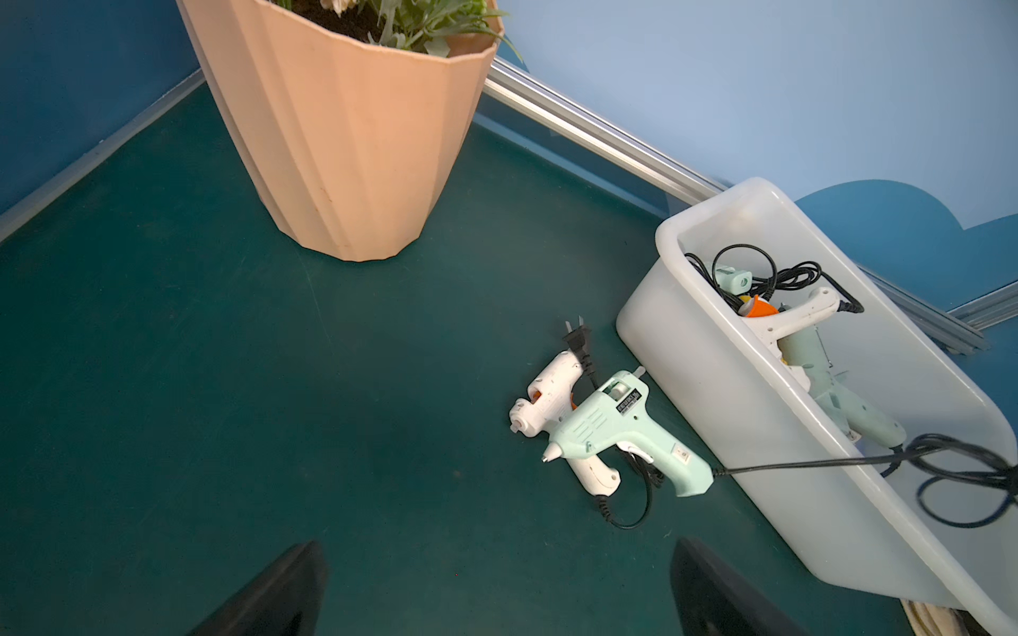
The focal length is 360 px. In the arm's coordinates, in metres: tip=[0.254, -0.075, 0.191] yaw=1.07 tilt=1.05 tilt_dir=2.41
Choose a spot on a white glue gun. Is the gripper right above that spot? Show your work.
White glue gun: pixel (538, 414)
Going straight down, the gripper lands at: (404, 561)
Gap right in the image ≈ 0.089 m
Gap up in the image ≈ 0.097 m
Image right, in the arm's axes = (cos(yaw), sin(yaw)) = (cos(1.07), sin(1.07)) = (0.480, 0.877)
Image up, in the arm's axes = (-sin(yaw), cos(yaw)) = (-0.877, 0.480)
Move = gap right × image right + gap up × image up = 0.089 × (0.480, 0.877) + 0.097 × (-0.877, 0.480) = (-0.042, 0.125) m
Target = tip + move = (0.254, -0.075) + (-0.042, 0.125) = (0.212, 0.050) m
Distance to move = √((-0.042)² + 0.125²) = 0.132 m
Lined up (within 0.02 m)? 0.132 ≥ 0.02, so no
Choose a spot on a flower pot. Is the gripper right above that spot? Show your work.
Flower pot: pixel (348, 115)
Going straight down, the gripper lands at: (404, 561)
Gap right in the image ≈ -0.079 m
Gap up in the image ≈ 0.194 m
Image right, in the arm's axes = (cos(yaw), sin(yaw)) = (cos(1.07), sin(1.07)) = (0.480, 0.877)
Image up, in the arm's axes = (-sin(yaw), cos(yaw)) = (-0.877, 0.480)
Move = gap right × image right + gap up × image up = -0.079 × (0.480, 0.877) + 0.194 × (-0.877, 0.480) = (-0.208, 0.024) m
Target = tip + move = (0.254, -0.075) + (-0.208, 0.024) = (0.046, -0.051) m
Distance to move = √((-0.208)² + 0.024²) = 0.209 m
Lined up (within 0.02 m)? 0.209 ≥ 0.02, so no
